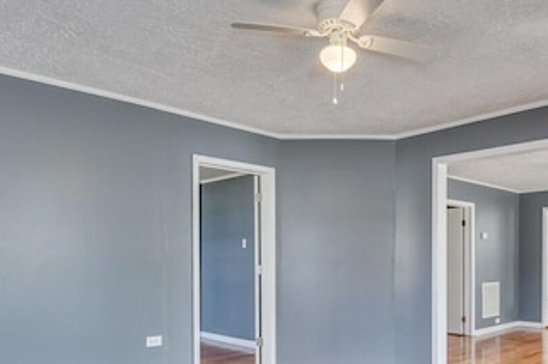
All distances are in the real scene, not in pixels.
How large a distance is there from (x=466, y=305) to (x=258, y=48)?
5.79 m

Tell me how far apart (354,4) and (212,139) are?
2.96 meters

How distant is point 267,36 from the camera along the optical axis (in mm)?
3105

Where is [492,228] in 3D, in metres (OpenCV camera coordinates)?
(3.77, 0.78, 7.87)

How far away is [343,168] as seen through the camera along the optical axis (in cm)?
538

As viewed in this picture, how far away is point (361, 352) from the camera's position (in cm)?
501

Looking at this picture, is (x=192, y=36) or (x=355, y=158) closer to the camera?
(x=192, y=36)

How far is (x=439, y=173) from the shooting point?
4883 millimetres

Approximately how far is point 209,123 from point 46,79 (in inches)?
54.4

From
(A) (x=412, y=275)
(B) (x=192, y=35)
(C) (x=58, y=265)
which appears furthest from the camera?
(A) (x=412, y=275)

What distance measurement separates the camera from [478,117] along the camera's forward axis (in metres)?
4.44

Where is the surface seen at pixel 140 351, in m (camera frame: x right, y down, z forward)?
(-1.12, 1.48, 4.33)

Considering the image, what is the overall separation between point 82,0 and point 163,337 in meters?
2.79

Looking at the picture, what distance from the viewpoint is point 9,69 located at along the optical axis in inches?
159

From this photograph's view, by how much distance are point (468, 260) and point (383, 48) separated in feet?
18.6

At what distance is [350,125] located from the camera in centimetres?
497

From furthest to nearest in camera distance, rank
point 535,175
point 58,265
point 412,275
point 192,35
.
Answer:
point 535,175, point 412,275, point 58,265, point 192,35

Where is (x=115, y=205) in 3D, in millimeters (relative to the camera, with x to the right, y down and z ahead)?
(-1280, 233, 4400)

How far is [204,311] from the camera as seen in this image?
298 inches

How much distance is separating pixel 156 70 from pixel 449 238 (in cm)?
560

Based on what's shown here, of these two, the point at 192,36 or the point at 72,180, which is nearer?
the point at 192,36

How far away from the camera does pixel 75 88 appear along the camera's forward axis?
4.32m

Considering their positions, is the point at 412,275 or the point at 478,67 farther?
the point at 412,275
